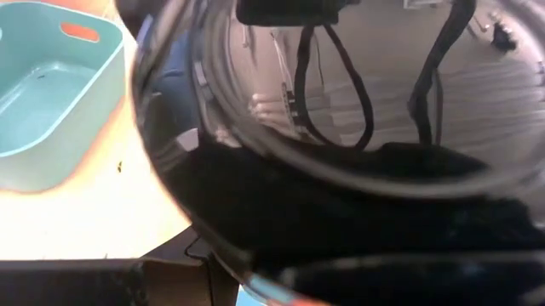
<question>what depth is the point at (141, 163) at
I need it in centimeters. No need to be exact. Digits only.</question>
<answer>24</answer>
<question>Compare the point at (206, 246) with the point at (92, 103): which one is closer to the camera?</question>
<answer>point at (206, 246)</answer>
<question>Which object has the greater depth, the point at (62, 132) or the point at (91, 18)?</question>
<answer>point at (91, 18)</answer>
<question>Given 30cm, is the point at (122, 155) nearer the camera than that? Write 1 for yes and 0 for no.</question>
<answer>1</answer>
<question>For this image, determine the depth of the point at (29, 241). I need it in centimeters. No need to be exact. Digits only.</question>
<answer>18</answer>
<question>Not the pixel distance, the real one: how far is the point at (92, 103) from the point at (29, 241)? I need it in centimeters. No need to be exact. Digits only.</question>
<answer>10</answer>
